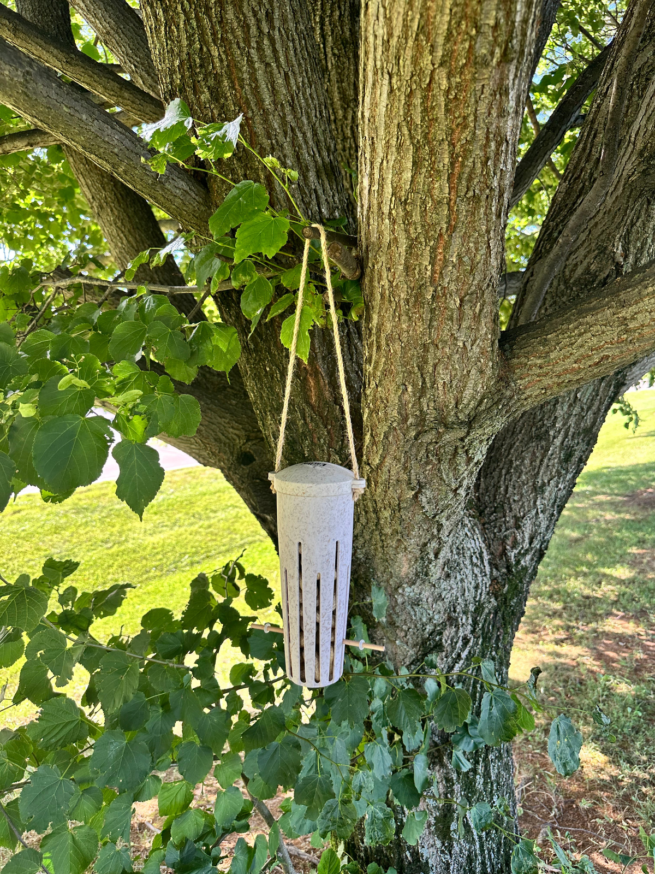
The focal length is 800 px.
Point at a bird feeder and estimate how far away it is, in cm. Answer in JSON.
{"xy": [317, 539], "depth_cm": 69.6}
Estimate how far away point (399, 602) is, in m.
0.90
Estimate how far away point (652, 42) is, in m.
0.87
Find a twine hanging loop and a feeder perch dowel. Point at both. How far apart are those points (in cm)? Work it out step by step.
Twine hanging loop: at (337, 356), depth ≈ 68.8 cm
Feeder perch dowel: at (345, 643), depth ≈ 78.3 cm
Gap across the image ≈ 27.1 cm
Depth gap = 78.3 − 68.8 = 9.5 cm
Distance = √(gap across the image² + depth gap²) = √(27.1² + 9.5²) = 28.7 cm
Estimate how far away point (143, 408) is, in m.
0.63
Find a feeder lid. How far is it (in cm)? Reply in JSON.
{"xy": [315, 480], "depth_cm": 67.9}
